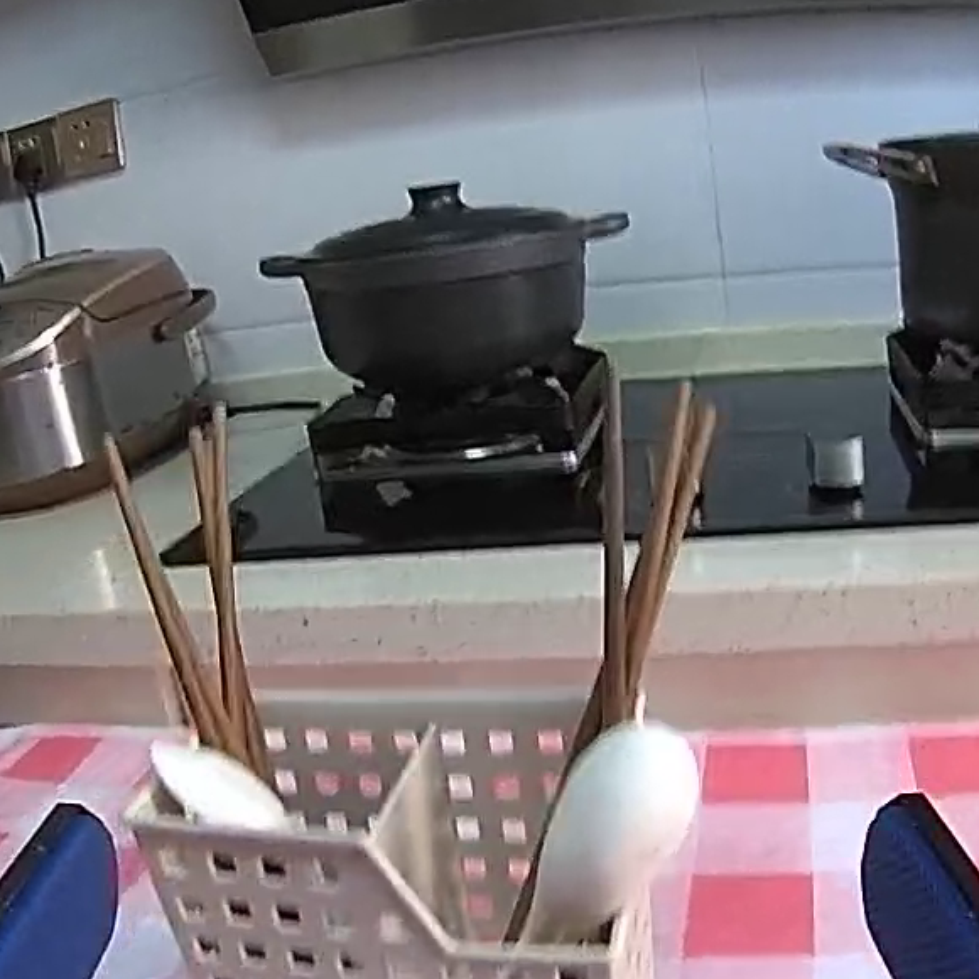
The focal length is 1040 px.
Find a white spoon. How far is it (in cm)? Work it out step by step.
Pixel: (622, 816)
Opposite edges: (552, 813), (659, 867)
Apparent span = sqrt((659 - 552)**2 + (867 - 813)**2) = 120 px
Physical span ~ 3.3 cm
Depth = focal length * physical span / apparent span = 1040 * 3.3 / 120 = 28.6 cm
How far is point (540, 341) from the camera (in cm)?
79.3
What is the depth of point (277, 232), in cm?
114.2
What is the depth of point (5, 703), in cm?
70.1
